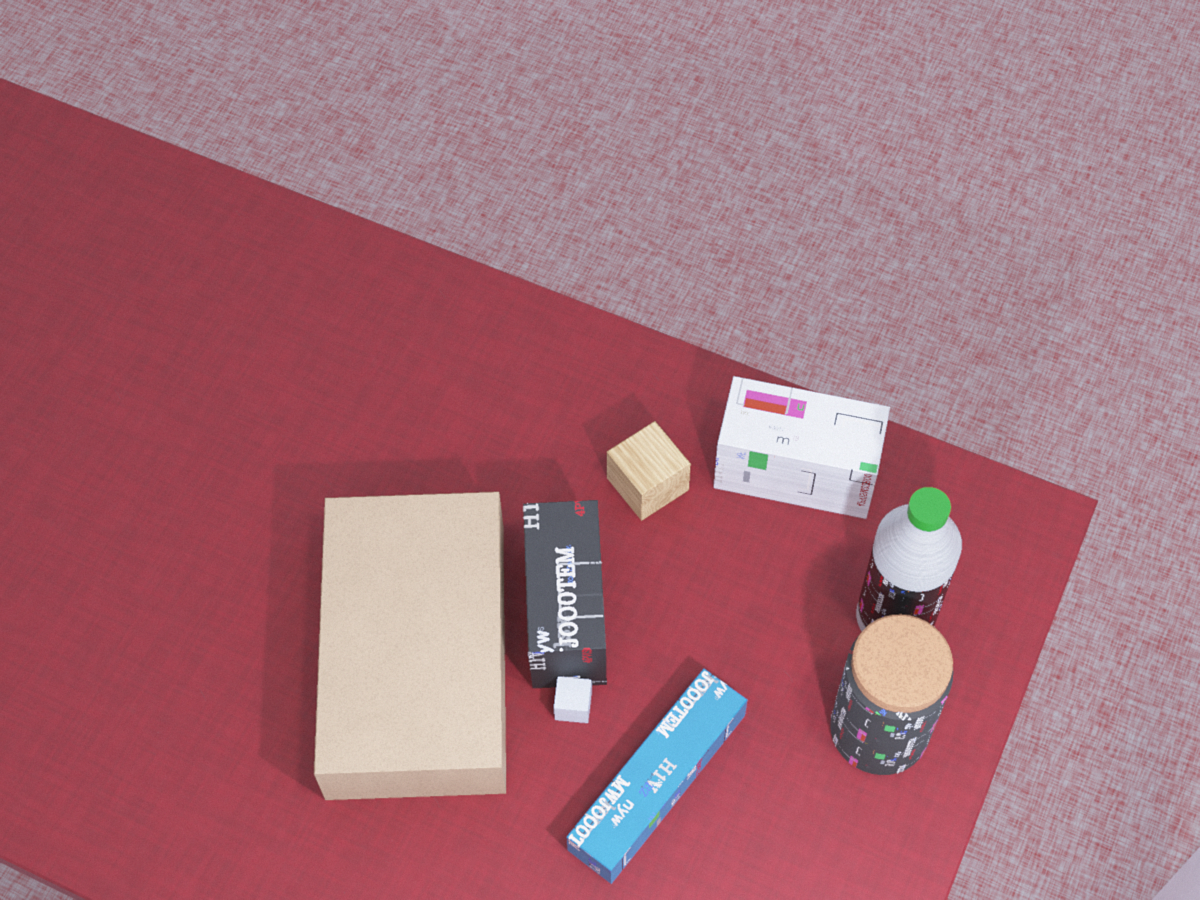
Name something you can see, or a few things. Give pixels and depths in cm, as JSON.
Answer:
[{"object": "box", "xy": [656, 776], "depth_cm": 145.7}]

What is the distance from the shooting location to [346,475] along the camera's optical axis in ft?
5.335

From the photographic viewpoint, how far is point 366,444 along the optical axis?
1640 mm

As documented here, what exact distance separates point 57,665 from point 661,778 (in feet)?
1.647

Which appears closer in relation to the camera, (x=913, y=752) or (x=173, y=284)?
(x=913, y=752)

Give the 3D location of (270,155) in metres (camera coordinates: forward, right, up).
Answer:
(2.918, -0.506, 0.452)

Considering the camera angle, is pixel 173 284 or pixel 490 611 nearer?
pixel 490 611

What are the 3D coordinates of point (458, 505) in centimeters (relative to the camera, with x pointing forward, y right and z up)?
(154.0, -11.5, -4.5)

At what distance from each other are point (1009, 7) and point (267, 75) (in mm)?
1185

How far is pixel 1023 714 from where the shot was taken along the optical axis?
247.3cm

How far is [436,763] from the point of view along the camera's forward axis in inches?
56.53

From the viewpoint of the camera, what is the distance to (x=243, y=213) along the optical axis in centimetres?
175.8

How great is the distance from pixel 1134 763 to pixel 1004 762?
0.545 ft

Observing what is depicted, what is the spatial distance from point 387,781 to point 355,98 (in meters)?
1.728

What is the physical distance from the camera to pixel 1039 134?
2921 millimetres

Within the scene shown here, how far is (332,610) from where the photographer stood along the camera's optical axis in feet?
4.911

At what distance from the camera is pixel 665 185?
2883mm

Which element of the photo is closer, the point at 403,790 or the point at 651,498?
the point at 403,790
